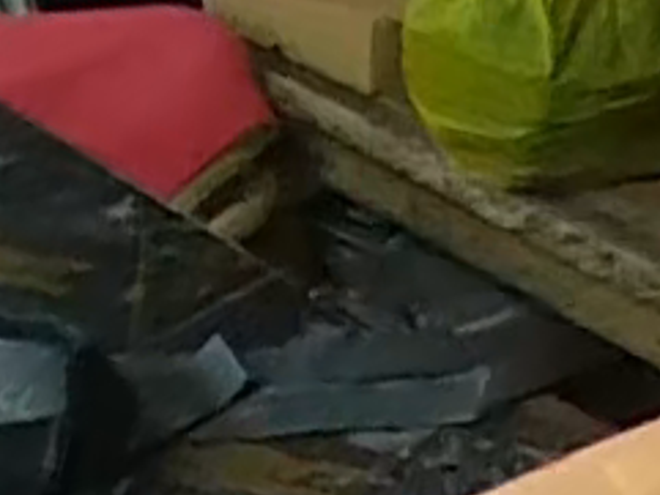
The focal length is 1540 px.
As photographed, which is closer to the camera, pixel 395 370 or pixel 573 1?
pixel 395 370

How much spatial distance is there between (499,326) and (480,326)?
1.9 centimetres

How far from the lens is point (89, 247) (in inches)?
27.56

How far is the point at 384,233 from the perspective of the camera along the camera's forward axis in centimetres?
146.7

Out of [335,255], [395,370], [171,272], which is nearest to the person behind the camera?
[395,370]

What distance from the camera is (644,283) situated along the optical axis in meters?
1.172

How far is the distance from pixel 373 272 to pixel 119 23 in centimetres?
33.8

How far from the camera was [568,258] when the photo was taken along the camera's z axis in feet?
4.064

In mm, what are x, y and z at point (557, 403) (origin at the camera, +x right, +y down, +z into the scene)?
(202, 139, 1363)

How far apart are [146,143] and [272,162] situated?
20.0 cm

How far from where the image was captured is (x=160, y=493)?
544 millimetres

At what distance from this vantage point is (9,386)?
1.878 ft

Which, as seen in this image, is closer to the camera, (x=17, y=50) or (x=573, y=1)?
(x=573, y=1)

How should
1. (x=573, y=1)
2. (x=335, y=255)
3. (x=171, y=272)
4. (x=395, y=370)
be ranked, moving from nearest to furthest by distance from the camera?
1. (x=395, y=370)
2. (x=171, y=272)
3. (x=573, y=1)
4. (x=335, y=255)

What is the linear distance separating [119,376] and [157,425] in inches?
0.93

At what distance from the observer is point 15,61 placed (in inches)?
62.89

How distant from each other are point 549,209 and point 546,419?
0.659 ft

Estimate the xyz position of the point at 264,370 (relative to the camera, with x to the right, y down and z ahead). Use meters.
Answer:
(-0.024, 0.047, 0.593)

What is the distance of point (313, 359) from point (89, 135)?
3.617ft

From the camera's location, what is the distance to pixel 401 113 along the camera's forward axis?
1.416 m

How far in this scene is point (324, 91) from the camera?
1.464 m

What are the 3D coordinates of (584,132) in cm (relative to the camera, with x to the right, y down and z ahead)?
(19.2, -8.7, 115.3)

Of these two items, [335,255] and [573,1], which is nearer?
[573,1]
